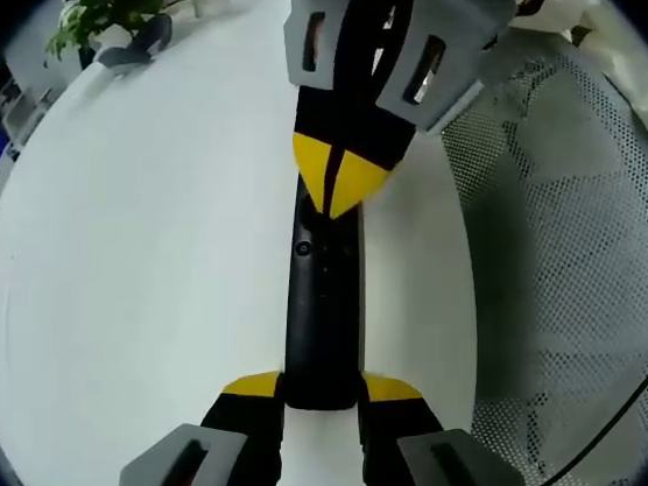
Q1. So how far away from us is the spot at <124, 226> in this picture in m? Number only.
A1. 0.154

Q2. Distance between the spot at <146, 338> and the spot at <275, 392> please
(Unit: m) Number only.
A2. 0.108

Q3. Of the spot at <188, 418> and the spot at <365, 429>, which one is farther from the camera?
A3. spot at <188, 418>

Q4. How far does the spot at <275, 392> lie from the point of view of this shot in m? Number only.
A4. 0.083

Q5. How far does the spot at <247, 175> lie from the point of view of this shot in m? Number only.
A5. 0.170

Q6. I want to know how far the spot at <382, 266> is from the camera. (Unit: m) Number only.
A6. 0.147

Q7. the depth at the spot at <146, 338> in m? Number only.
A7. 0.124

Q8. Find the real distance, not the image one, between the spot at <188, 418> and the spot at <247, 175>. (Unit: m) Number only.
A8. 0.173

